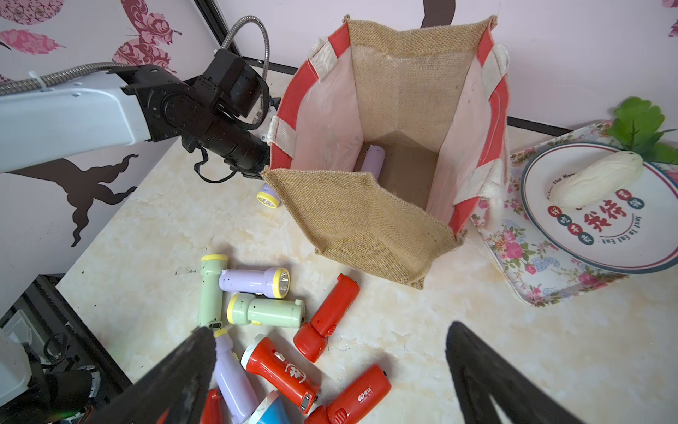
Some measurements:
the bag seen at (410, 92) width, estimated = 21 cm
